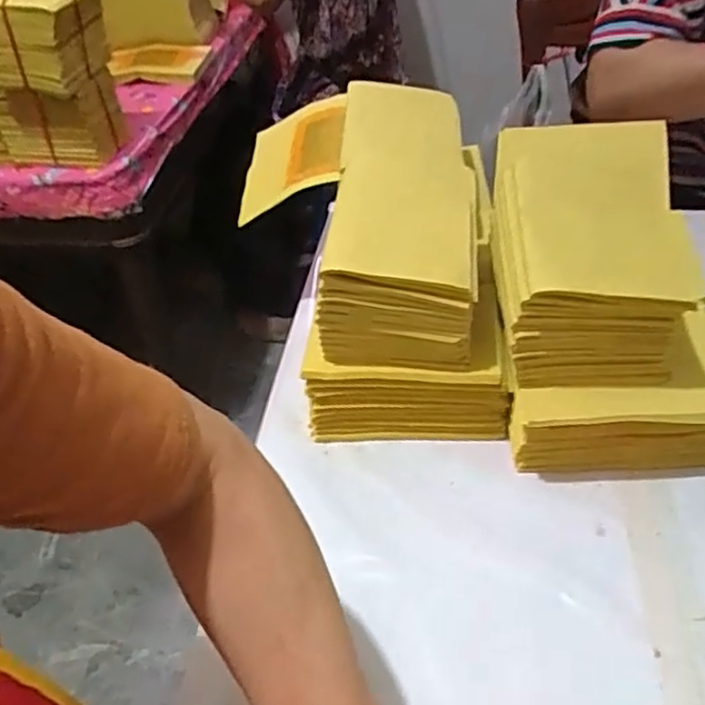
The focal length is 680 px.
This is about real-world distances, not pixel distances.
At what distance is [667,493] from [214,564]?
0.379 meters

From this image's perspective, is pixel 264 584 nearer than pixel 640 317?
Yes

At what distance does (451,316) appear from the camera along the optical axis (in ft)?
1.651

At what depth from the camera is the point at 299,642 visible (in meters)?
0.308

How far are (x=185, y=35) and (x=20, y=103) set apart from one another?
631 millimetres

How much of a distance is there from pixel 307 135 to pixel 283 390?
0.917ft

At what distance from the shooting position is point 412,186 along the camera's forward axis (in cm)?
80.1

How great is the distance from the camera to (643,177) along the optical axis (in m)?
0.593

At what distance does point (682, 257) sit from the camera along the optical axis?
2.025ft

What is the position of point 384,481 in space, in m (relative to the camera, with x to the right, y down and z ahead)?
(0.027, 0.106, 0.559)

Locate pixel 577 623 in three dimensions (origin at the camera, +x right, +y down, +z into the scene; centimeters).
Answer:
(15.1, 18.1, 45.1)

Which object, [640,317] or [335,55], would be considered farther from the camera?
[335,55]

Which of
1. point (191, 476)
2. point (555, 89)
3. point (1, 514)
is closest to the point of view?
point (1, 514)

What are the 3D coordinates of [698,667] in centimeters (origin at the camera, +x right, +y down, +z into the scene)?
(21.9, 19.9, 42.5)

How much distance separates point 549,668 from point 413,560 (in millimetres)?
116

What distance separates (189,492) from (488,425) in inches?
12.73

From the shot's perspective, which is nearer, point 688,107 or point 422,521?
point 422,521

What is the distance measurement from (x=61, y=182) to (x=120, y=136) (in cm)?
13.1

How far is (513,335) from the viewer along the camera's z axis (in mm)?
491

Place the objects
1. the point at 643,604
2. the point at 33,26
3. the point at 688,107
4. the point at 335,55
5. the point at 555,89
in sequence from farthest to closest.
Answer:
the point at 335,55 → the point at 555,89 → the point at 33,26 → the point at 688,107 → the point at 643,604

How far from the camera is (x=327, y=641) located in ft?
1.026

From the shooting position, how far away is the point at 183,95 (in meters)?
1.440

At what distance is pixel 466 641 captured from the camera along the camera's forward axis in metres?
0.447
